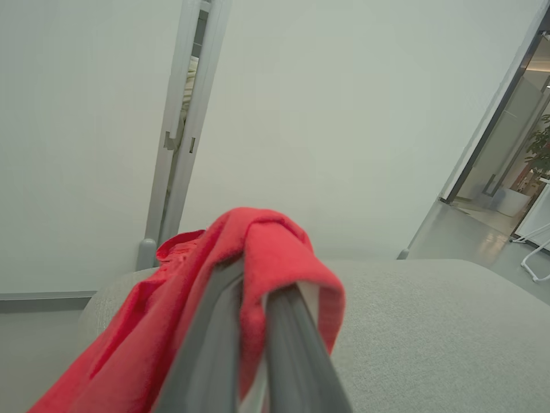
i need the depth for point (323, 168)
About 32.2 inches.
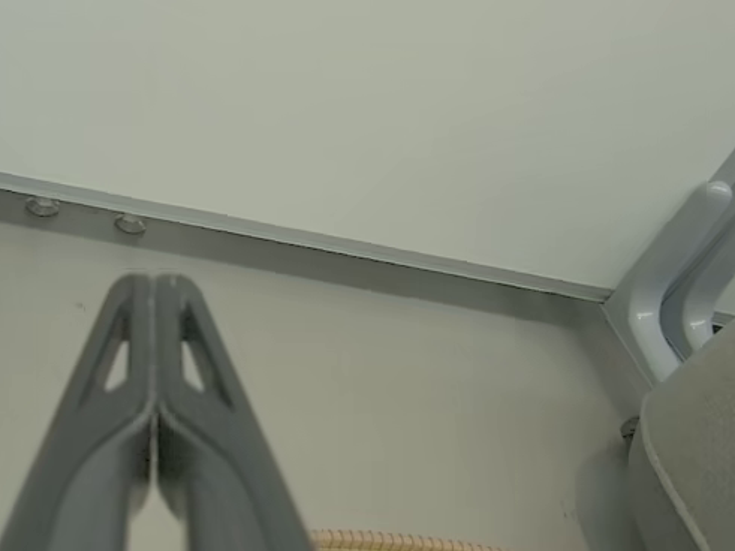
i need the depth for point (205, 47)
About 26.8 inches.
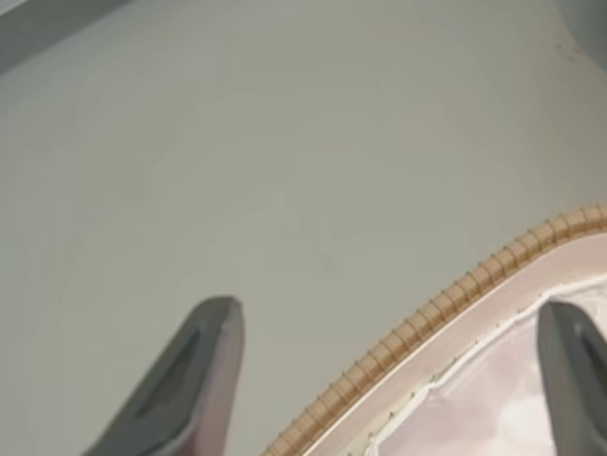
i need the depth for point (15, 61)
About 25.5 inches.
